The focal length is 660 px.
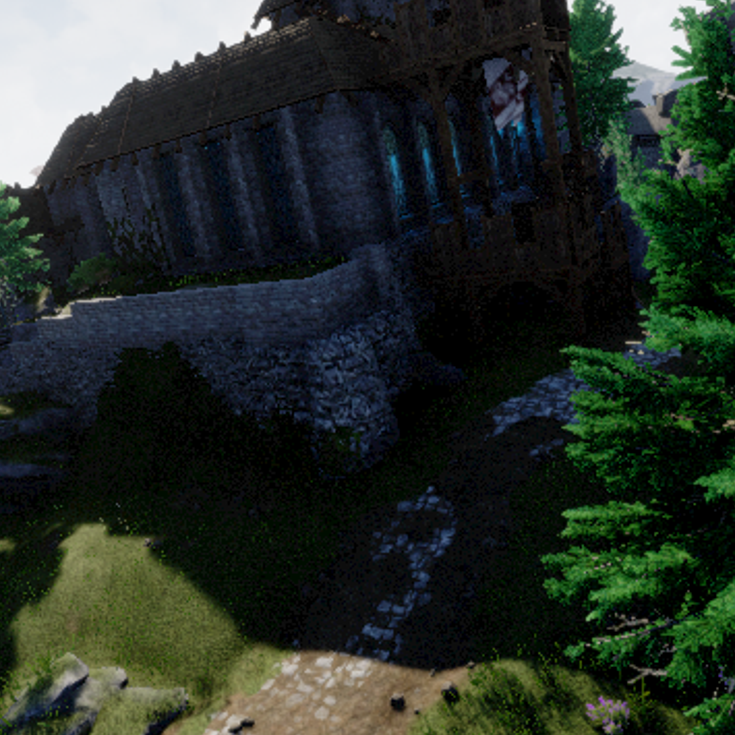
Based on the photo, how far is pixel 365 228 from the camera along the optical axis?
81.5 feet

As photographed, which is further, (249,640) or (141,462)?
(141,462)

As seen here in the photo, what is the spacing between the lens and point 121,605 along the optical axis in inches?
759

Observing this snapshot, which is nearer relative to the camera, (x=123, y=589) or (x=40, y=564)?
(x=123, y=589)

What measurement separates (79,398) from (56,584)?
10.8m

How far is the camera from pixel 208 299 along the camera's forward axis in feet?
77.6

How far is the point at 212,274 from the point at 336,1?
1590 centimetres

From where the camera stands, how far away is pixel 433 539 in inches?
690

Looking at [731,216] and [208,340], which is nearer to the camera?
[731,216]

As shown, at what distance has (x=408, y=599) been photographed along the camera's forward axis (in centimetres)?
1640

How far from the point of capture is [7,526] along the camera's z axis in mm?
26939

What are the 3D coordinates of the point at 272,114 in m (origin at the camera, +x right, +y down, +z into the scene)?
(-3.71, -9.89, 24.56)

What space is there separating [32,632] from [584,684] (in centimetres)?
1490

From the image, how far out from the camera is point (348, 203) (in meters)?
24.5

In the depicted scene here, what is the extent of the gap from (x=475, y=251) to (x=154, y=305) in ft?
41.0

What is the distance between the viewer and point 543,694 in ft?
42.8

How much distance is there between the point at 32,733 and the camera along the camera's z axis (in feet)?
48.3

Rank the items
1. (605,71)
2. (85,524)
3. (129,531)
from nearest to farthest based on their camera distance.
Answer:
(129,531)
(85,524)
(605,71)

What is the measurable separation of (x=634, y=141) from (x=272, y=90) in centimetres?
5314

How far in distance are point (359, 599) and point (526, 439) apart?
6.35 meters

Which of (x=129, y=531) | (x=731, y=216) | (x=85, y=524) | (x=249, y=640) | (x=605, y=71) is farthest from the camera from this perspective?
(x=605, y=71)

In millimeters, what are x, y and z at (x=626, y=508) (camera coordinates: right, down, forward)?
(3503, 1834, 9461)

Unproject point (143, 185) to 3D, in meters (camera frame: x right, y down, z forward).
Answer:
(-10.30, -8.50, 29.25)
